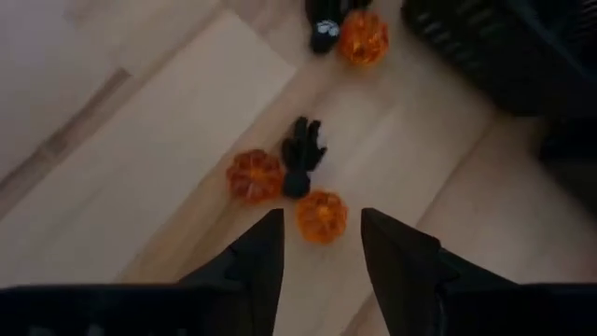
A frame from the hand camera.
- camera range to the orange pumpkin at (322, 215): 13.1 centimeters
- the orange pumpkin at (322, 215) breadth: 2.3 centimeters
